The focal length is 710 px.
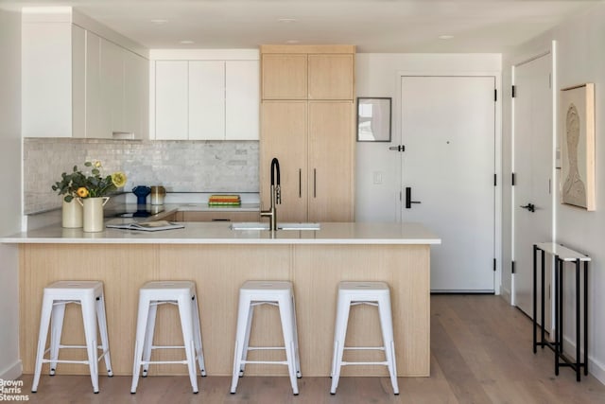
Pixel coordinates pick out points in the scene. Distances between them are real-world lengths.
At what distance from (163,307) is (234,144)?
2.70 m

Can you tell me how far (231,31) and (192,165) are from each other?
1.77 m

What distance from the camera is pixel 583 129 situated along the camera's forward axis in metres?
4.45

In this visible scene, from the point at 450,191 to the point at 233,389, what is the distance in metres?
3.41

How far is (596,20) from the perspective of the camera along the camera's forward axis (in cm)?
440

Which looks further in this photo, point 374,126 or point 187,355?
point 374,126

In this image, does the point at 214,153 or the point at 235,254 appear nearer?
the point at 235,254

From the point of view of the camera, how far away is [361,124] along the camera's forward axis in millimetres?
6625

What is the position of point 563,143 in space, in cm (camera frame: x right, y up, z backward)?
(180, 40, -486)

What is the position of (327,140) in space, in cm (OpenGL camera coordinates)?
(22, 54, -616)

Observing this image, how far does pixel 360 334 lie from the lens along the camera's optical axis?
4.40m

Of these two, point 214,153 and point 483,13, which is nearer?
point 483,13

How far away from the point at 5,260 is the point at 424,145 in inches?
155

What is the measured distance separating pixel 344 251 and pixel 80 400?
1768 millimetres

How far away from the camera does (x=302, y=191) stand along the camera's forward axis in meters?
6.20

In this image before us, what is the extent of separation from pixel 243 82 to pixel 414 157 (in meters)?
1.75

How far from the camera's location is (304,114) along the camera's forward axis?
614cm

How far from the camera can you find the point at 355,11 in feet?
15.2

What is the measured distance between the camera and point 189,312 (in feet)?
13.4

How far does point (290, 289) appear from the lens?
13.6ft

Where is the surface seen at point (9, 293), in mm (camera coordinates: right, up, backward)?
(-1790, -561, -4324)
